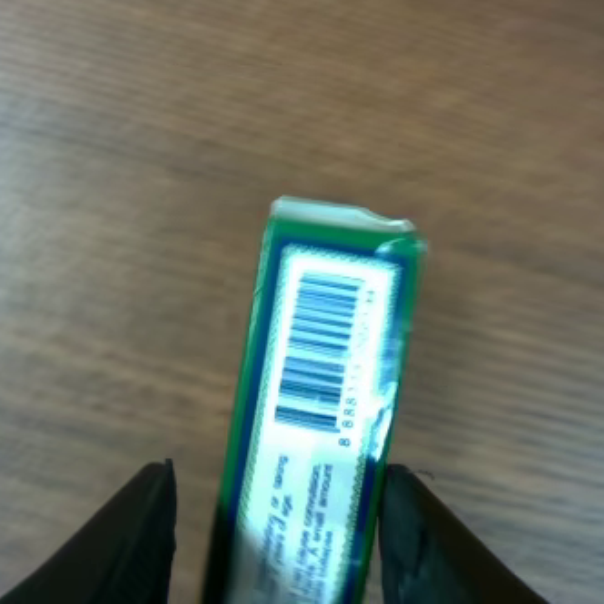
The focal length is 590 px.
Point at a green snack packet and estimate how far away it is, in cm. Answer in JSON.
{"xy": [315, 401], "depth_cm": 8.4}
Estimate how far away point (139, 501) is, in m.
0.077
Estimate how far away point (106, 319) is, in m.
0.122
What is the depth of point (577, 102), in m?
0.129
